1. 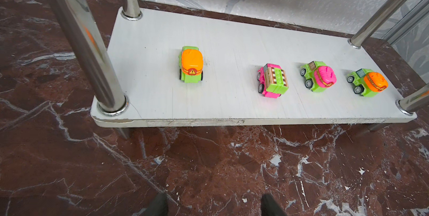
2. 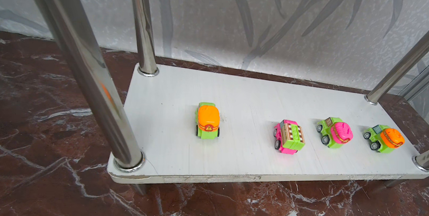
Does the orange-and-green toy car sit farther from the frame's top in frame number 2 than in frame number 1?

Yes.

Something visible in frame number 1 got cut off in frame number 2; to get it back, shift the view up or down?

Down.

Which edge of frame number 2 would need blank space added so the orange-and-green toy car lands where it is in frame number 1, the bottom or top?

Bottom.

